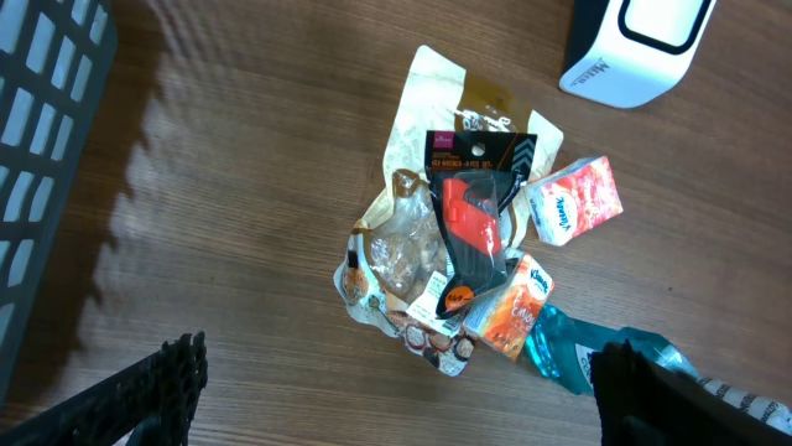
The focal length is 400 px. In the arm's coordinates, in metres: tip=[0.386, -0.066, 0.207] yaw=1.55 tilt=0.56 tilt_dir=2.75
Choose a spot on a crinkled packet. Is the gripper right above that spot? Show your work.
Crinkled packet: at (389, 279)
Spot straight below the gripper: (329, 285)
Error right in the image ≈ 0.040 m
Error up in the image ≈ 0.007 m
Image right, in the arm's axes = (cos(yaw), sin(yaw)) = (cos(1.55), sin(1.55)) = (0.021, 1.000)
Image up, in the arm's axes = (-sin(yaw), cos(yaw)) = (-1.000, 0.021)
Move = error right × image right + error up × image up = 0.040 × (0.021, 1.000) + 0.007 × (-1.000, 0.021) = (-0.006, 0.040) m
New position = tip + move = (0.386, -0.066) + (-0.006, 0.040) = (0.380, -0.026) m
Distance to move = √((-0.006)² + 0.040²) = 0.040 m
Lined up (within 0.02 m)? 0.040 ≥ 0.02, so no
